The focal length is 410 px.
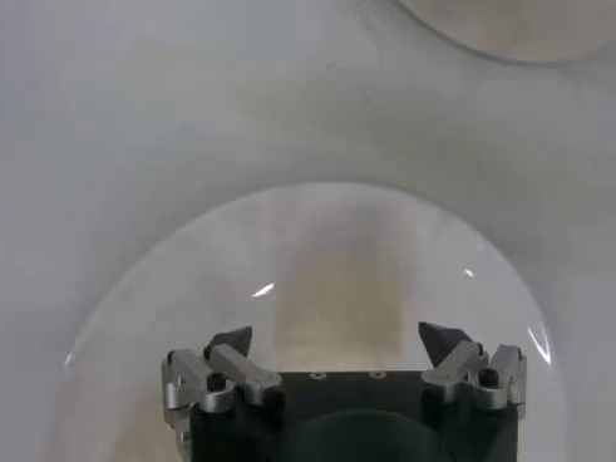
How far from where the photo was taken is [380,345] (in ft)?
0.86

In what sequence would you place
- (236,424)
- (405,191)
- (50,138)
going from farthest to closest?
1. (405,191)
2. (50,138)
3. (236,424)

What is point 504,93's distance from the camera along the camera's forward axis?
0.29 metres

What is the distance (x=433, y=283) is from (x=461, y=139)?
0.332 feet

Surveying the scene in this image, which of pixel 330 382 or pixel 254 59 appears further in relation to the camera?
pixel 254 59

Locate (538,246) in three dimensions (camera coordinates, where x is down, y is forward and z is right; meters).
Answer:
(0.011, 0.292, 0.166)

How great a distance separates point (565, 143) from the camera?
297 mm

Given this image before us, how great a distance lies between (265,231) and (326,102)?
94 mm

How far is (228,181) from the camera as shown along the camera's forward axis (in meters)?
0.25

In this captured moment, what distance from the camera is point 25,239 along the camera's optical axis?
233mm

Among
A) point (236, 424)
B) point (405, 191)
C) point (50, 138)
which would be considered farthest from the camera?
point (405, 191)

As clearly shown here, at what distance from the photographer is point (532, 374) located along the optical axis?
0.868 ft

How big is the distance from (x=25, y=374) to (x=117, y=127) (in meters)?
0.15

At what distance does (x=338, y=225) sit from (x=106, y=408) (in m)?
0.17

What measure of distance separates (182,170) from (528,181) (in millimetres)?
237

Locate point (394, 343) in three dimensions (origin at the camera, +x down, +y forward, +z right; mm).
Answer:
(72, 264, 56)

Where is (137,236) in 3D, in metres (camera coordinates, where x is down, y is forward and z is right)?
(0.003, 0.244, -0.100)

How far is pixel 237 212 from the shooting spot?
23.3 cm

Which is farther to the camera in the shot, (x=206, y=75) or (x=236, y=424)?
(x=206, y=75)

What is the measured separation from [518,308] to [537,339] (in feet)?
0.08

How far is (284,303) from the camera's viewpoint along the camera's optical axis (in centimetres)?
25.2

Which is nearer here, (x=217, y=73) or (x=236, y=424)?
(x=236, y=424)

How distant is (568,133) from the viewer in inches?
11.72
